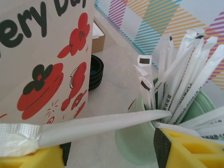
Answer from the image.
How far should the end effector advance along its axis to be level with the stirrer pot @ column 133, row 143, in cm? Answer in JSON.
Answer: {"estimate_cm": 8.1}
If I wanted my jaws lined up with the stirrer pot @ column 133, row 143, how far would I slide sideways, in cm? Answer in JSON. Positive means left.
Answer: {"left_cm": -3.3}
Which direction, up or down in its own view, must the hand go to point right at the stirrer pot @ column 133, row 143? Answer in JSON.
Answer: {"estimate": "down"}
